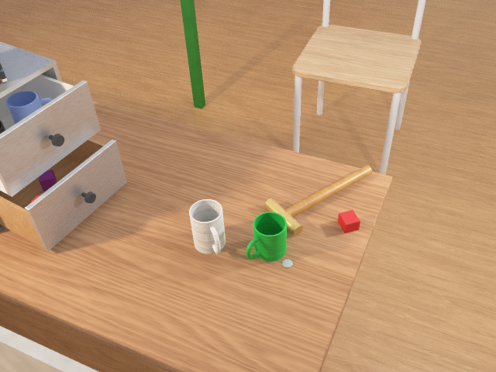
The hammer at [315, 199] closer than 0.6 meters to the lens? Nope
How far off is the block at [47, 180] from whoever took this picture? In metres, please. 1.26
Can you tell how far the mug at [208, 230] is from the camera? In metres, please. 1.08
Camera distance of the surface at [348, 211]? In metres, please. 1.17
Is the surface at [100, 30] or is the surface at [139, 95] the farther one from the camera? surface at [100, 30]
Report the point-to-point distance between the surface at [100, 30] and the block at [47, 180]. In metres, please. 2.33
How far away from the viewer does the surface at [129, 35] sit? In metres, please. 3.26
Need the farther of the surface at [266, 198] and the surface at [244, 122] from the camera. surface at [244, 122]
